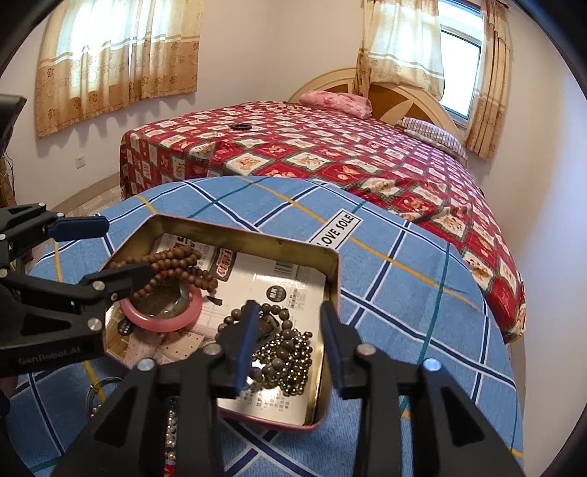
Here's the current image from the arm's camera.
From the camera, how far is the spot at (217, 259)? 22.7 cm
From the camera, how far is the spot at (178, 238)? 23.0 cm
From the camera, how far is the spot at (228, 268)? 22.3 cm
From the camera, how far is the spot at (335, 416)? 12.8 cm
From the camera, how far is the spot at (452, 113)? 134.9 cm
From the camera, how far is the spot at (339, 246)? 26.5 cm
